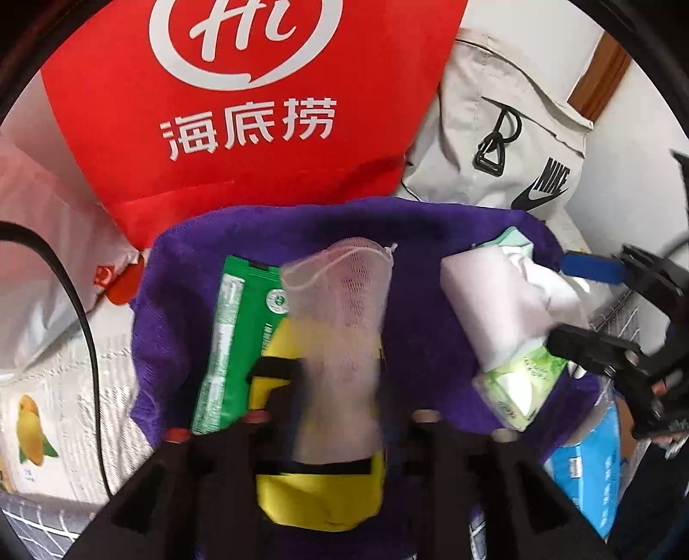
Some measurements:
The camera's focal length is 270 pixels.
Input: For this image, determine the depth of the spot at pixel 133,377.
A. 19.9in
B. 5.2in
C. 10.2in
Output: B
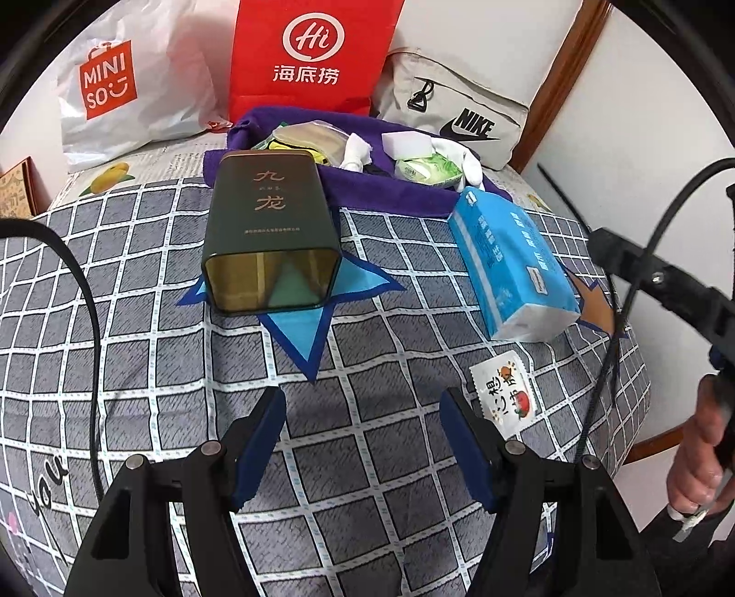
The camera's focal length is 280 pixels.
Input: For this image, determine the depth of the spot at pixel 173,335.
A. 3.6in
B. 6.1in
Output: B
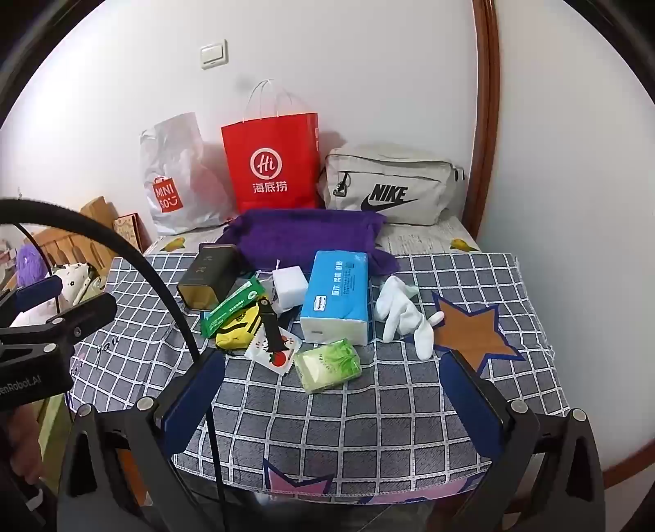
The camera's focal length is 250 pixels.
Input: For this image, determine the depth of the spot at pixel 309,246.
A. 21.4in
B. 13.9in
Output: A
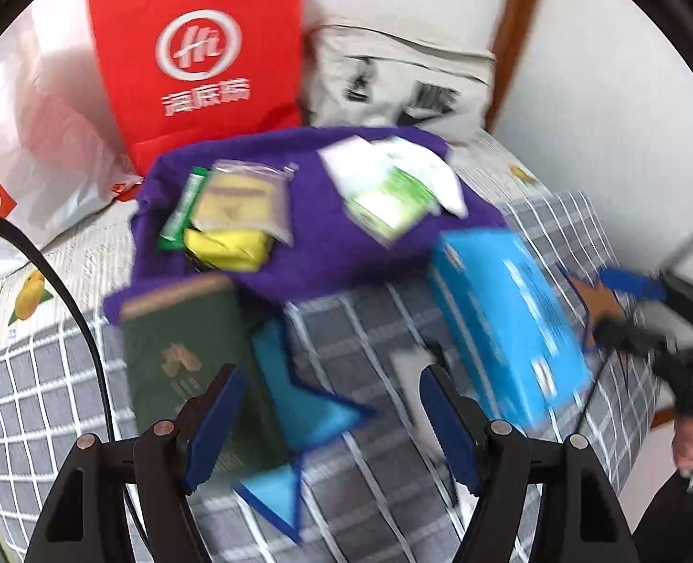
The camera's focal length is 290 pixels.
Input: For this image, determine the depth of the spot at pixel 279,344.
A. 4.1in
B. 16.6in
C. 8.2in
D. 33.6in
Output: C
